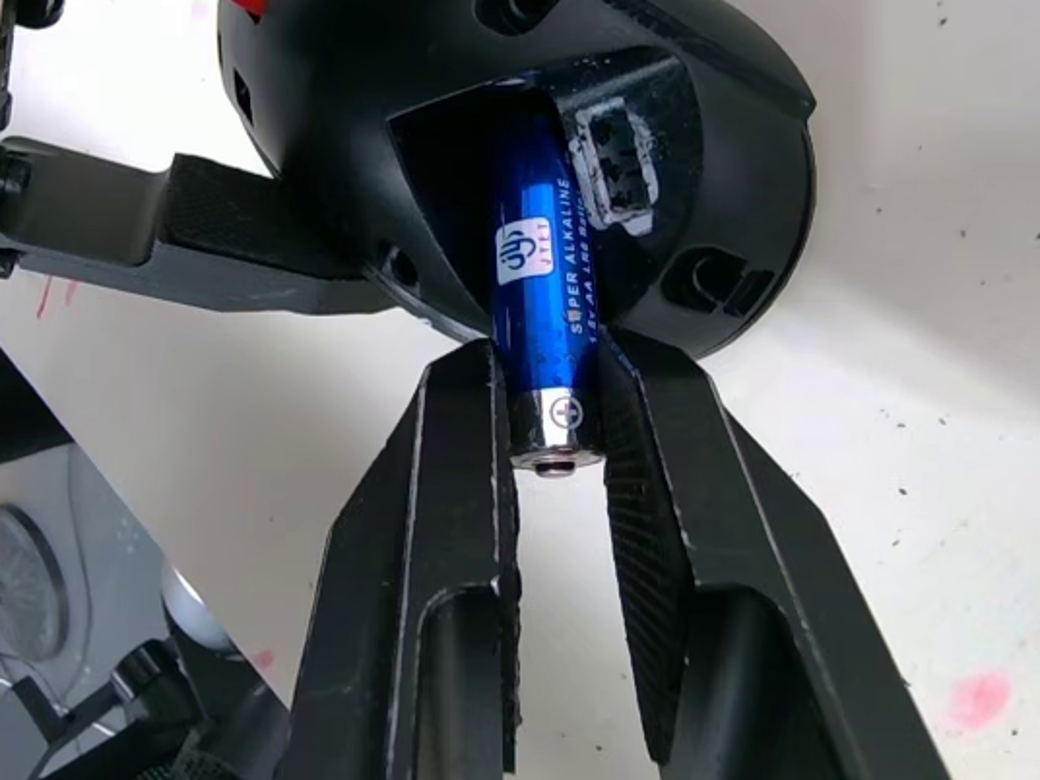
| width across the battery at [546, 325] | 1.3 centimeters. |
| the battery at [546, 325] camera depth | 9.6 centimeters. |
